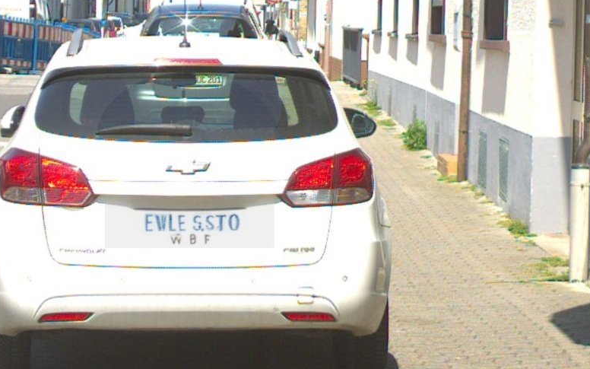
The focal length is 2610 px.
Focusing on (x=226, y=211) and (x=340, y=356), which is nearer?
(x=226, y=211)

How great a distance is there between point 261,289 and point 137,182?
0.66 m

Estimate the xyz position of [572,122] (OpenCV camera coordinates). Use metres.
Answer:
(2.03, -0.45, 19.06)

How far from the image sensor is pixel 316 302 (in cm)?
1052

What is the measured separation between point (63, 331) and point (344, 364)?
1856 millimetres

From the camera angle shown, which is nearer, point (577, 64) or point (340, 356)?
point (340, 356)

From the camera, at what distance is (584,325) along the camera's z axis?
13.4 meters

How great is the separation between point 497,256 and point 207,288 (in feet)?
23.9

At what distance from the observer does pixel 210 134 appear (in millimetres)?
10550

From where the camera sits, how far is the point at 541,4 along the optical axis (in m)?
20.0

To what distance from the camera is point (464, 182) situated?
23941 mm

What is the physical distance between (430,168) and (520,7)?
401 centimetres

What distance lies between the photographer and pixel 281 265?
417 inches

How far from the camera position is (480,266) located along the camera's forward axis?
1696 cm

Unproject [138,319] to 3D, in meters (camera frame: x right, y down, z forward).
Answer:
(-0.63, 0.54, 10.47)

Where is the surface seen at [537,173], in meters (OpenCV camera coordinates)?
(1.84, -0.08, 19.79)

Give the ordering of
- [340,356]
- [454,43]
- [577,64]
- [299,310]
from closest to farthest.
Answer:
[299,310] → [340,356] → [577,64] → [454,43]

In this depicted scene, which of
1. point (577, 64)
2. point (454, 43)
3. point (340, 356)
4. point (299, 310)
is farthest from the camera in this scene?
point (454, 43)

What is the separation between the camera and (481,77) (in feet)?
83.2

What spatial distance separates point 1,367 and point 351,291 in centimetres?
166

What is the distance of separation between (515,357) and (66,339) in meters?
2.23

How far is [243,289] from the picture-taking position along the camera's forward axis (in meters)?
10.4
